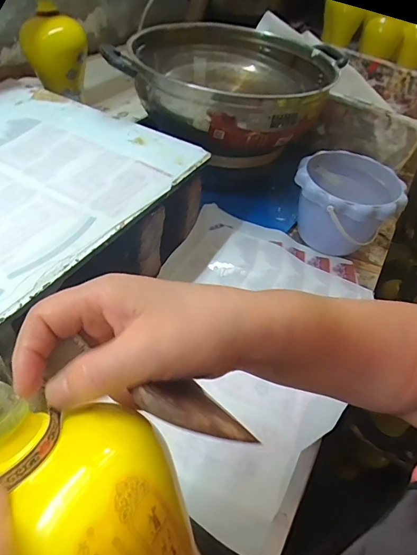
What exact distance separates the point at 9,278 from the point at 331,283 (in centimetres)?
44.2

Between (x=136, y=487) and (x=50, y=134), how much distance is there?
50.9cm

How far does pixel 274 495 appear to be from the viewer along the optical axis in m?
0.381

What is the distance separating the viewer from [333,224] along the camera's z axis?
22.78 inches

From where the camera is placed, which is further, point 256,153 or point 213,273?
point 256,153

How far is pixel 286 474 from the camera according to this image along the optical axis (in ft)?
1.300

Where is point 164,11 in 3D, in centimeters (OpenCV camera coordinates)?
(-14.3, -85.9, 128.6)

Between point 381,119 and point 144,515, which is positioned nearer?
point 144,515

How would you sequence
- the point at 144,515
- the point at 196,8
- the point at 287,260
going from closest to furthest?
the point at 144,515, the point at 287,260, the point at 196,8

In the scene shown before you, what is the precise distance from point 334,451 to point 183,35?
89.6 centimetres

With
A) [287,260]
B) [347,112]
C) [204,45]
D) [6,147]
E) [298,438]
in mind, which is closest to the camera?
[298,438]

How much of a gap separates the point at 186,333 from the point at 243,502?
25.7 centimetres

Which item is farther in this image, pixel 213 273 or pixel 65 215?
pixel 213 273

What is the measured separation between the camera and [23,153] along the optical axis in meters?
0.501

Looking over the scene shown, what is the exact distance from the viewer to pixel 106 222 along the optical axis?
424 mm

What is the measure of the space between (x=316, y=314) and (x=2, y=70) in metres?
0.699

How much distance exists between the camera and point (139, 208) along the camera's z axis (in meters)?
0.447

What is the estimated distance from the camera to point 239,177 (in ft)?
2.327

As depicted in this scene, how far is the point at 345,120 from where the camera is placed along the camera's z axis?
0.873 metres

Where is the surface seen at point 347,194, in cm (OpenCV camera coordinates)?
(24.5, -14.6, 70.0)

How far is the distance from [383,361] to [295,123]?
0.403 metres

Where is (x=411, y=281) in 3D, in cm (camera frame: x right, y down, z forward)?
(65.8, 1.5, 129.1)

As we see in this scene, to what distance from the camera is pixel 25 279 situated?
358 mm
